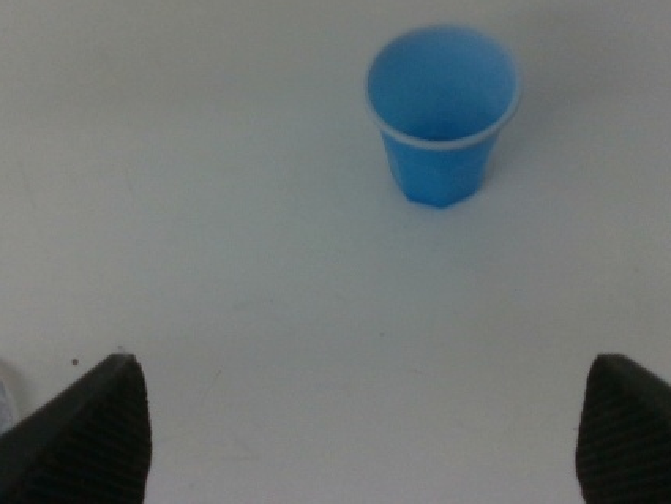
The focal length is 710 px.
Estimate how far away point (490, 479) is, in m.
0.31
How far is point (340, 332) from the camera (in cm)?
34.6
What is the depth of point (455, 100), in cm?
35.8
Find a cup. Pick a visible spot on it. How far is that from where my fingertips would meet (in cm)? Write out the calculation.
Where the fingertips would meet: at (358, 415), depth ≈ 11.9 cm
Cup: at (442, 75), depth ≈ 34.8 cm
Forward = object depth − fingertip depth = 34.8 − 11.9 = 22.9 cm
Right of the fingertips ≈ 5.5 cm
Down from the fingertips ≈ -10.4 cm
Total distance = √(forward² + right² + down²) = √(22.9² + 5.5² + (-10.4)²) = 25.7 cm
